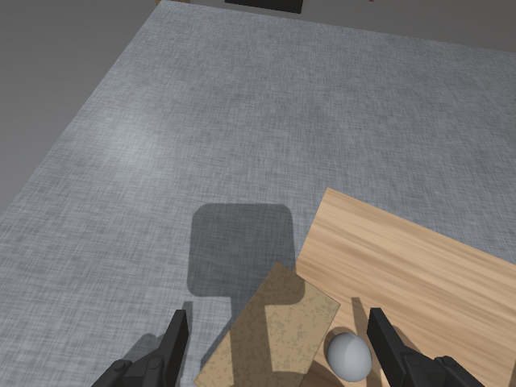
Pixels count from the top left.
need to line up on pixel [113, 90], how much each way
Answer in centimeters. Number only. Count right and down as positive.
-16.2, -11.5
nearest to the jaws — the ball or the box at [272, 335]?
box
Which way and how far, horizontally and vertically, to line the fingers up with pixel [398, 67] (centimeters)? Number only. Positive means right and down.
+17.8, -14.2
